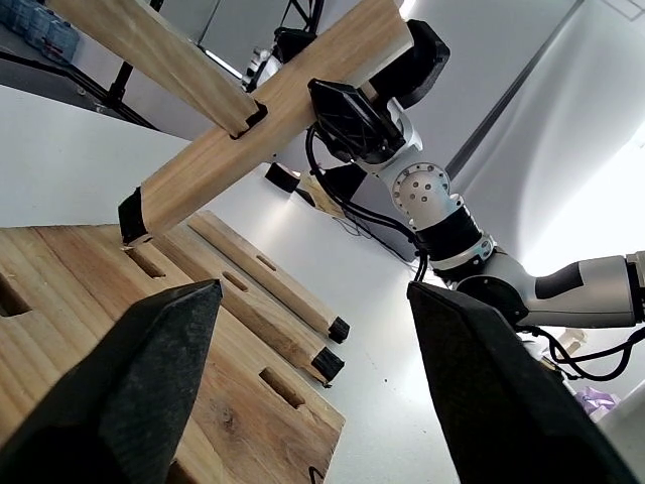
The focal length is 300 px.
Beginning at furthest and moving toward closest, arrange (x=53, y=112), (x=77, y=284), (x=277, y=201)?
1. (x=277, y=201)
2. (x=53, y=112)
3. (x=77, y=284)

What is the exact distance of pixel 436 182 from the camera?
1.033 ft

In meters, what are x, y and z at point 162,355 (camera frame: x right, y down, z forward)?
(-0.034, 0.020, 0.065)

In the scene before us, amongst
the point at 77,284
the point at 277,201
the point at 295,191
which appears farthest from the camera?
the point at 295,191

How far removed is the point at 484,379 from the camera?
0.060 metres

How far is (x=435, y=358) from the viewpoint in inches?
3.17

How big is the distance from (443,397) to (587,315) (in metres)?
0.349

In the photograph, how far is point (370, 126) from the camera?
0.210 meters

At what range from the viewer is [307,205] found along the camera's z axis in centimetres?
94.8

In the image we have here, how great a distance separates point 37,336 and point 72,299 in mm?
30

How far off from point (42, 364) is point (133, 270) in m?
0.093

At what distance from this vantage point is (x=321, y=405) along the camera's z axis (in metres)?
0.224

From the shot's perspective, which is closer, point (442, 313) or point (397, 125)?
point (442, 313)

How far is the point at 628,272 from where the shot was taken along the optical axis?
0.310 metres

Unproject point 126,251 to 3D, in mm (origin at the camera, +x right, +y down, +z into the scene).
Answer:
(-150, -9, 234)

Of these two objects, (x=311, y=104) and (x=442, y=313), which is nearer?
(x=442, y=313)

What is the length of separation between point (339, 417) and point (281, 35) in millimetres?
272

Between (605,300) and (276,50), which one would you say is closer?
(276,50)

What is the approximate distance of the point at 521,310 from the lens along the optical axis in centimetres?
33.1

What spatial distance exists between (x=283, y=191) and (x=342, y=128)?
71.4 cm

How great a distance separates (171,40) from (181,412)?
173 mm

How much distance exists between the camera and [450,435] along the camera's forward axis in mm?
72

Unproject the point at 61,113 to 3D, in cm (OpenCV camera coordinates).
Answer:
(-36.2, -20.8, 42.0)
